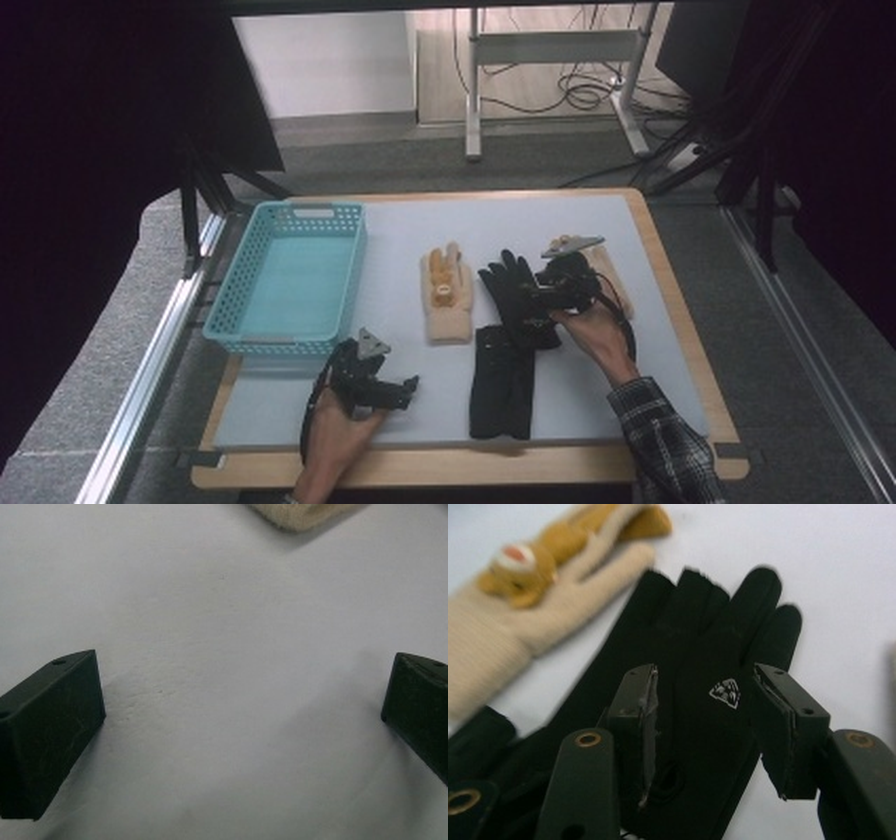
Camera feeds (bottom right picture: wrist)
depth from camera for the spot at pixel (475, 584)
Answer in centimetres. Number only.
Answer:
19.0
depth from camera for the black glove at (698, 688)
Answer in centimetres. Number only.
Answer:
16.3
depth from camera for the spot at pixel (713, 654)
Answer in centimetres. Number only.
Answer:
17.3
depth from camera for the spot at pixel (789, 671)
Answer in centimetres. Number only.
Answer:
17.0
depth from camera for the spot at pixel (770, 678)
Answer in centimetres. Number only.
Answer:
9.0
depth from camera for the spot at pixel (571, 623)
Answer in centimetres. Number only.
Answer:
17.8
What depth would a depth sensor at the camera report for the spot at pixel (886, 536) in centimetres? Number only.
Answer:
22.3
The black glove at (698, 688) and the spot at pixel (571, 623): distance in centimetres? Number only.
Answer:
8.2
